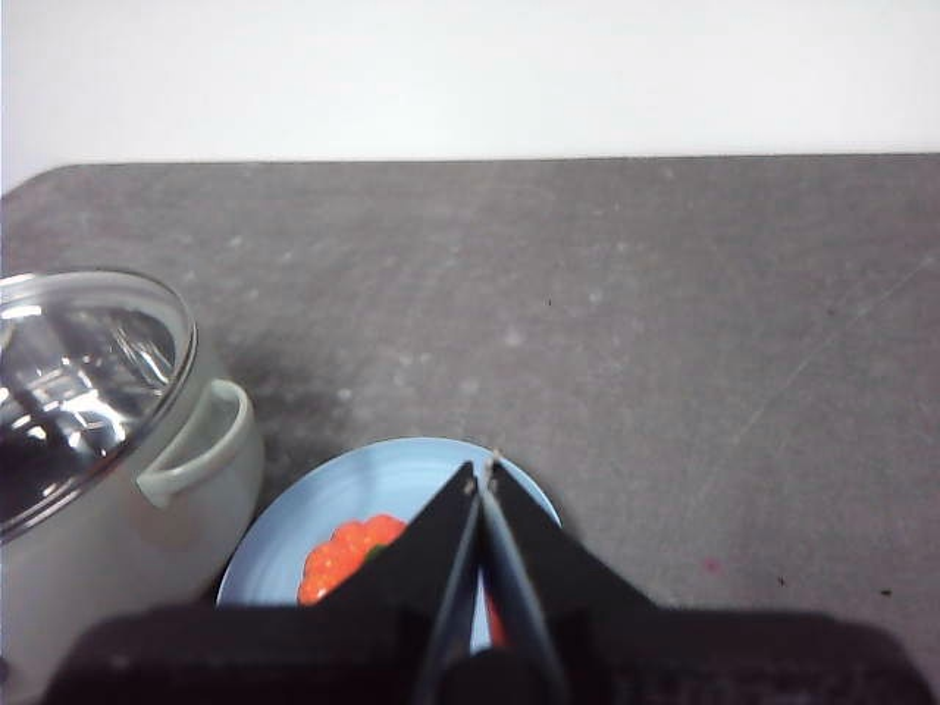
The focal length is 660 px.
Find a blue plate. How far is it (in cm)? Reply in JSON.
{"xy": [389, 476], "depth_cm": 44.3}
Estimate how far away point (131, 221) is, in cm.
79.0
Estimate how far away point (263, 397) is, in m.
0.530
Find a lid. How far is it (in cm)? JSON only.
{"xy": [96, 344], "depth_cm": 45.2}
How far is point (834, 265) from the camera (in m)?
0.568
